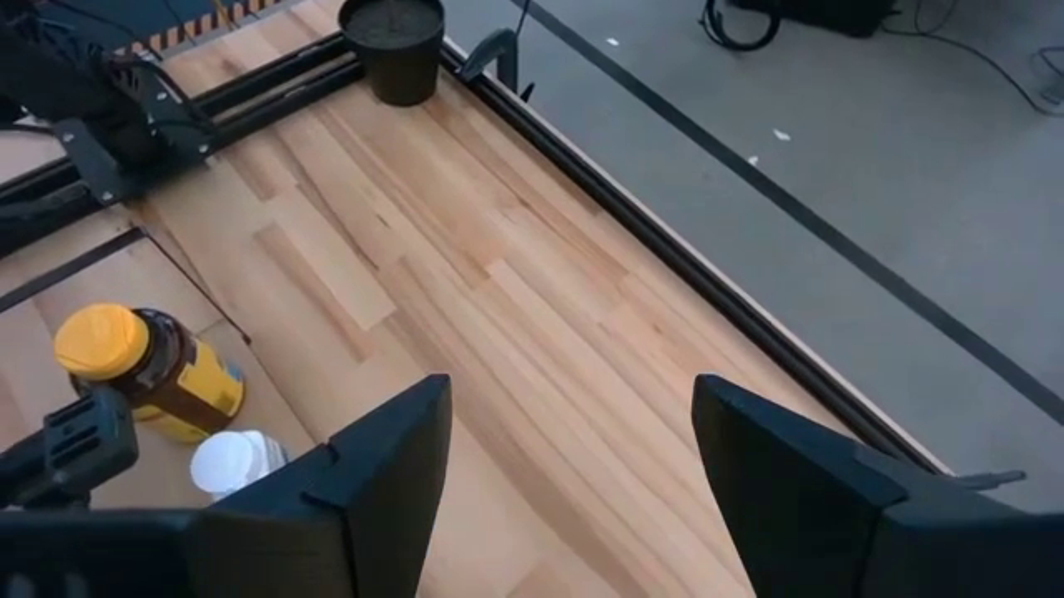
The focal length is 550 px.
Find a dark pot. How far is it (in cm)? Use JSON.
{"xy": [393, 27], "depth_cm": 62.8}
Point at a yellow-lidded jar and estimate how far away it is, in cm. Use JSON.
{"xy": [127, 349], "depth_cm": 33.4}
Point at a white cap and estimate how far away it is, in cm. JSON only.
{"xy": [226, 459], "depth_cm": 35.4}
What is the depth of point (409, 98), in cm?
67.7
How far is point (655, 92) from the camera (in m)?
1.975
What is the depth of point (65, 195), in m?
0.576
